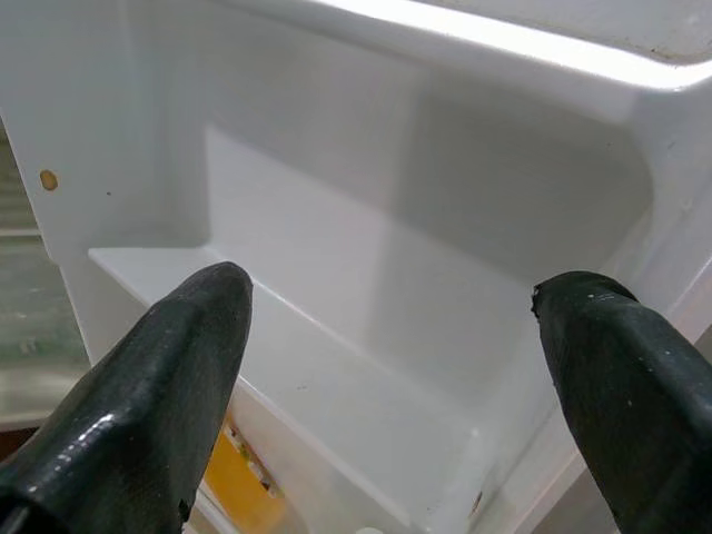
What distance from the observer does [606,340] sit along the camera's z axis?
2.86 inches

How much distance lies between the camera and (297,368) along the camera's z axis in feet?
0.92

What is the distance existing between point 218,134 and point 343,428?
201mm

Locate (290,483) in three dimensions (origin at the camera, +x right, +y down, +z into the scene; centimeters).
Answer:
(-6.0, 21.9, 44.6)

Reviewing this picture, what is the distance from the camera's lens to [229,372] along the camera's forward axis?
0.09 m

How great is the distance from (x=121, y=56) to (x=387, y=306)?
237 mm

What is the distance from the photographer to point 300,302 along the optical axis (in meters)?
0.31

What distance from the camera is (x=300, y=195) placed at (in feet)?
0.86

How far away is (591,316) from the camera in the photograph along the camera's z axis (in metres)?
0.08

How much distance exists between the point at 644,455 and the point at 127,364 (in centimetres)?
7.5

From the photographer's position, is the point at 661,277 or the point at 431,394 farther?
the point at 431,394

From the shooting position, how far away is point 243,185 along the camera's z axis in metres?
0.30

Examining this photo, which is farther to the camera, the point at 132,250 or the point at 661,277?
the point at 132,250

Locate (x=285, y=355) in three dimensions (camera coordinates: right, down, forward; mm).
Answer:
(-42, 59, 287)

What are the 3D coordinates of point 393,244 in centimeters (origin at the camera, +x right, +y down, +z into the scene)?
(2.1, -1.0, 23.0)

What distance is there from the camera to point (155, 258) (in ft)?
1.16

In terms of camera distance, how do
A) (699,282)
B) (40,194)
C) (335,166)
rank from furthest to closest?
(40,194) → (335,166) → (699,282)

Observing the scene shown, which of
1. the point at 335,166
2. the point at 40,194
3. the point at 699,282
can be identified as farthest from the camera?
the point at 40,194

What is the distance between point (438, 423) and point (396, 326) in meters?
0.06

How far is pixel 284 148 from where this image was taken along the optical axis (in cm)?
25.5

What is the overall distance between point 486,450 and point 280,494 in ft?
1.06

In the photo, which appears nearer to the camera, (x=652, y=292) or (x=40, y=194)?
(x=652, y=292)

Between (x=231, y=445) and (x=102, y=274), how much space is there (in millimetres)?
254
